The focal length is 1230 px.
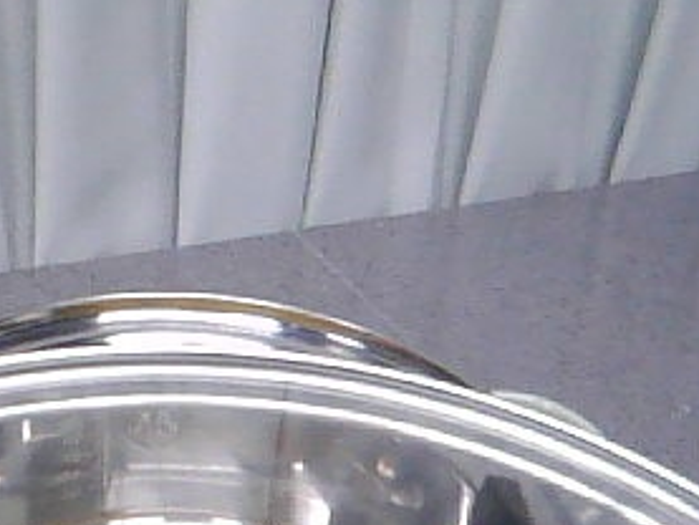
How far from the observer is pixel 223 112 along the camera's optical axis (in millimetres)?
769

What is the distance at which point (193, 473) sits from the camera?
0.211 meters

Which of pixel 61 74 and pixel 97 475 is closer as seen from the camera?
pixel 97 475

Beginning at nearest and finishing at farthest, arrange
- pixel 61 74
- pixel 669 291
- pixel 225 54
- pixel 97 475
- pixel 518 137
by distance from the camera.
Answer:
pixel 97 475, pixel 61 74, pixel 225 54, pixel 669 291, pixel 518 137

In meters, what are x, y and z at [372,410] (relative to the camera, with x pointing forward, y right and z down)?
(0.208, 0.004, 0.025)

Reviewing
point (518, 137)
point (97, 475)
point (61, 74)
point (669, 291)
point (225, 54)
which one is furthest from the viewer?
point (518, 137)

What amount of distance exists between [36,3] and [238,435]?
0.520 meters

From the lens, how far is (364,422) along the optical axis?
0.209 m

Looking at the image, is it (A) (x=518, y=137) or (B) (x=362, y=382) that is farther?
(A) (x=518, y=137)

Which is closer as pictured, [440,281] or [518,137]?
[440,281]

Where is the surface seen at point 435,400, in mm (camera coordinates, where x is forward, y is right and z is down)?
(207, 14, 23)

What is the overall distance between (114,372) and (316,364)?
0.036 m

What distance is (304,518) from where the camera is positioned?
0.214 metres

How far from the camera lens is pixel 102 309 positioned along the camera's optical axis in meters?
0.459

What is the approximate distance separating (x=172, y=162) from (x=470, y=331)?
0.703 feet

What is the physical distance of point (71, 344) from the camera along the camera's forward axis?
0.439 metres

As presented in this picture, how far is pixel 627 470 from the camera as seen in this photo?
20.2 cm

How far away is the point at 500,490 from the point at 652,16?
83.2 cm

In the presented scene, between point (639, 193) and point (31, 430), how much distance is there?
815 mm

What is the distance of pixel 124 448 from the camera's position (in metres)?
0.206

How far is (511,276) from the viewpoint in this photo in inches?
32.03

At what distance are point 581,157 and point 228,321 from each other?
1.782 feet

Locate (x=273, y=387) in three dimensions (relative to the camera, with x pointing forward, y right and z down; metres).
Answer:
(0.208, -0.013, 0.021)
